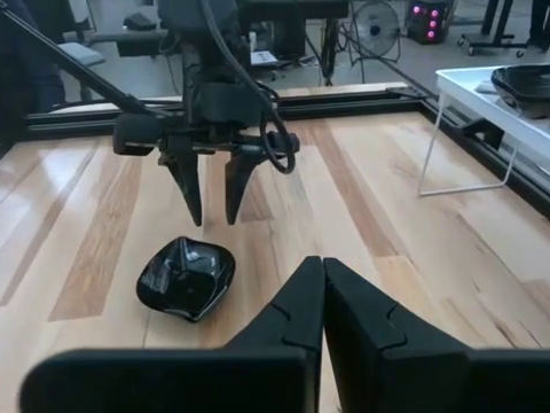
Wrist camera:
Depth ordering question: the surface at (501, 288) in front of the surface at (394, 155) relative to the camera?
yes
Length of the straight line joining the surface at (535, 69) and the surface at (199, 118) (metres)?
0.31 m
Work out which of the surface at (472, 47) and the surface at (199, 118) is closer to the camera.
the surface at (199, 118)
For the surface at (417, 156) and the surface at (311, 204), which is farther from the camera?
the surface at (417, 156)
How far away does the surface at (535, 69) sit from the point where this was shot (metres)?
0.32 m
